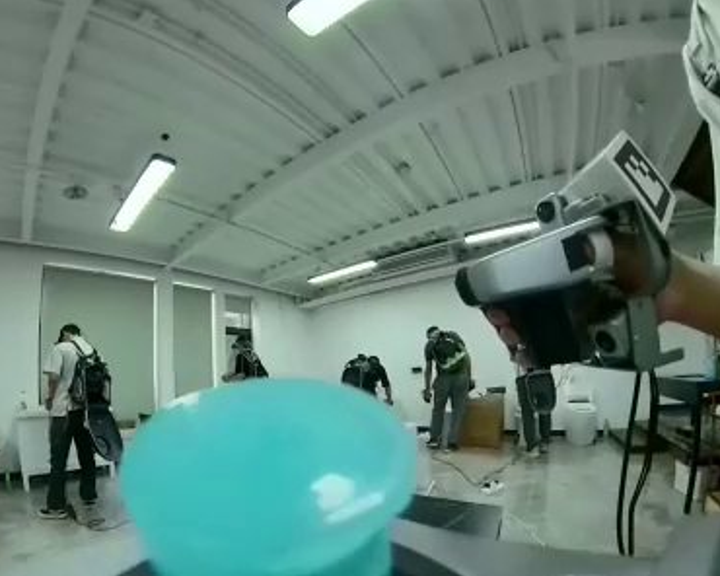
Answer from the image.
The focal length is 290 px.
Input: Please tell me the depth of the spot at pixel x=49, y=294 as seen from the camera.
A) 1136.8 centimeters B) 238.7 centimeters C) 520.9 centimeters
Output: B
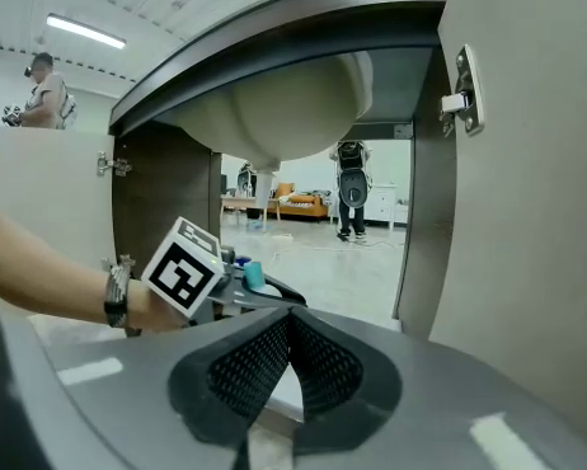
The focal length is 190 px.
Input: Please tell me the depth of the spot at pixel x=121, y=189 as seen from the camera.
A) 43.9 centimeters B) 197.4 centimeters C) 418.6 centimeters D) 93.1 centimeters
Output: A
